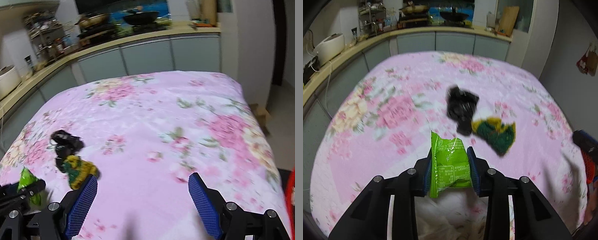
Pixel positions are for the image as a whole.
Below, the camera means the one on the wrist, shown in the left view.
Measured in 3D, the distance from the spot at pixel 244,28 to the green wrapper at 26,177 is 42.9 in.
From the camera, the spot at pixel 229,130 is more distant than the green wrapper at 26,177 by 2.5 in.
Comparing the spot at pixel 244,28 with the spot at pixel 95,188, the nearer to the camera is the spot at pixel 95,188.
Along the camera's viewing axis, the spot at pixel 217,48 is 38.6 in out.
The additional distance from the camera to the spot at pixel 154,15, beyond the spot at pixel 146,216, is 35.7 in.
